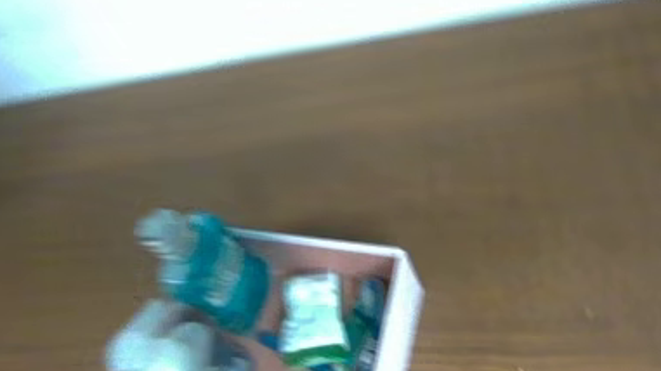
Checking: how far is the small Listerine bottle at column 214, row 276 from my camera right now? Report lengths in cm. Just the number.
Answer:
48.1
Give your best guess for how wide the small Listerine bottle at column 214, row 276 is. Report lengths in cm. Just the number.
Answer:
7.0
